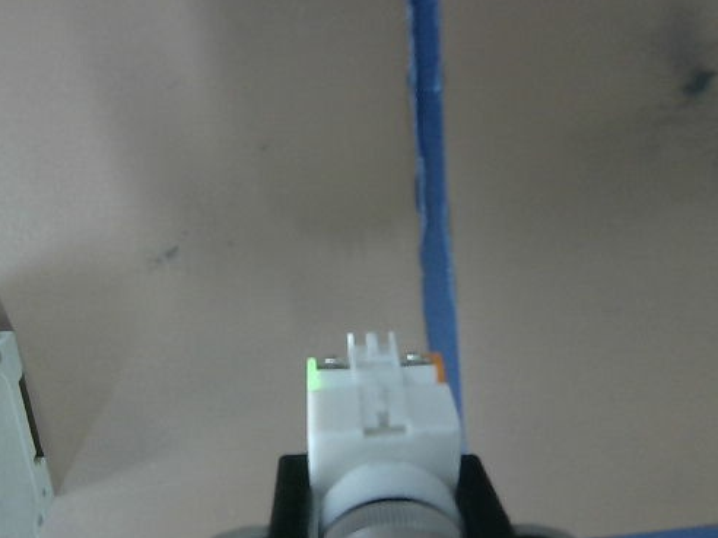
Query: Work out which of the button at (380, 419) and the point at (116, 45) is closer to the camera.
A. the point at (116, 45)
B. the button at (380, 419)
Result: B.
Query: So how far away from us is the point at (650, 387) in this picture?
A. 93 cm
B. 24 cm
C. 48 cm
Result: B.
Query: How far away from the viewer does the point at (136, 156) sit?
A. 41 cm
B. 20 cm
C. 86 cm
D. 177 cm
Result: B.
Query: I need to know: is the point at (315, 324) over 30 cm from the camera?
A. Yes
B. No
Result: B.
Query: Find the depth of the point at (73, 286).
A. 10 cm
B. 5 cm
C. 2 cm
D. 22 cm
Result: D.
Query: Can you measure the point at (136, 156) to the button at (380, 419)?
A. 100 cm
B. 49 cm
C. 12 cm
D. 24 cm
Result: C.
